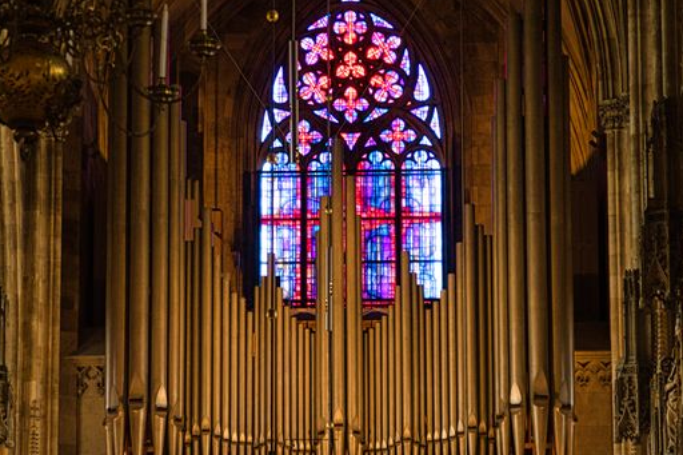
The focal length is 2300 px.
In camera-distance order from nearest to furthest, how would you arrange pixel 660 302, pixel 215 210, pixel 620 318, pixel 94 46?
pixel 94 46, pixel 660 302, pixel 620 318, pixel 215 210

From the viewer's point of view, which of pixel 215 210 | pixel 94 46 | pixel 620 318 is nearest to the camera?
pixel 94 46

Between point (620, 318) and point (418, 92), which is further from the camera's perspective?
point (418, 92)

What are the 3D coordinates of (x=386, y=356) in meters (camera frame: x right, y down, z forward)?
(0.59, 1.72, 30.60)

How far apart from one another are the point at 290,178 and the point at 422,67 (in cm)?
277

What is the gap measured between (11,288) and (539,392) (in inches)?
266

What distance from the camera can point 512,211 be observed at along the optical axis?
29992 mm

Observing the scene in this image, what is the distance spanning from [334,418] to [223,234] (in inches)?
207

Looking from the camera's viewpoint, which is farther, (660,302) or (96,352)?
(96,352)

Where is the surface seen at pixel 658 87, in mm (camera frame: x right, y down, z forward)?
(2952, -1304, 21546)

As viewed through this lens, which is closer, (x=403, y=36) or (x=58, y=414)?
(x=58, y=414)

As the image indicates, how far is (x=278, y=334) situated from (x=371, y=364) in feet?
4.30

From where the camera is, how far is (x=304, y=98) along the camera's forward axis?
36.4 meters

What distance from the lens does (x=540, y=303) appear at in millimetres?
29564

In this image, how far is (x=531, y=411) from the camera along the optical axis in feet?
96.5

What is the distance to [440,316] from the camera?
100 ft

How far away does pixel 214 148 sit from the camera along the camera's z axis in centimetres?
3526

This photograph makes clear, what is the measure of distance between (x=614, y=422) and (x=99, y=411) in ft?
25.4

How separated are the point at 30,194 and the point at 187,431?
3.72m

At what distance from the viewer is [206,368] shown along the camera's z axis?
98.6 feet

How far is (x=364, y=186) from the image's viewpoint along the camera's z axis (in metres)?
35.9

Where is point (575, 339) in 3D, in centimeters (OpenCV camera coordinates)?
(319, 153, 3136)

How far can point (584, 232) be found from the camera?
33845mm
